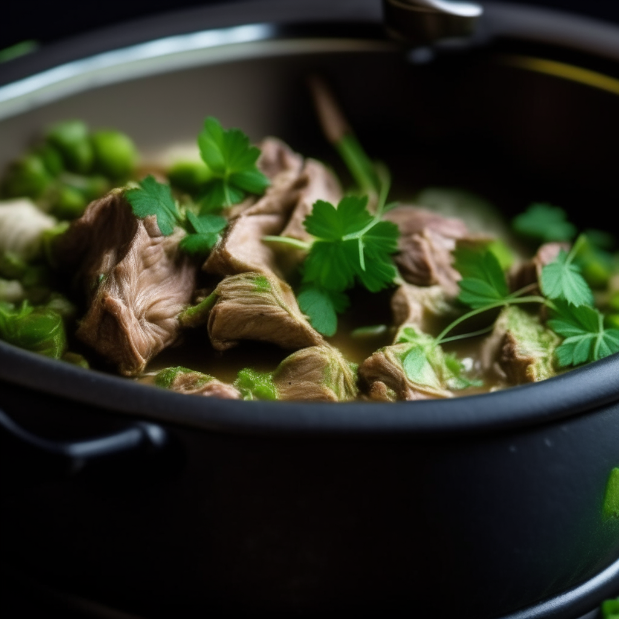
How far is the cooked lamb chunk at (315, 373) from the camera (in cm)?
53.2
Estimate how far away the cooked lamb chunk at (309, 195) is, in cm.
60.1
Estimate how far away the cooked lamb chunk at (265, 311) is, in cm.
54.2
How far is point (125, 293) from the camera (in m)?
0.552
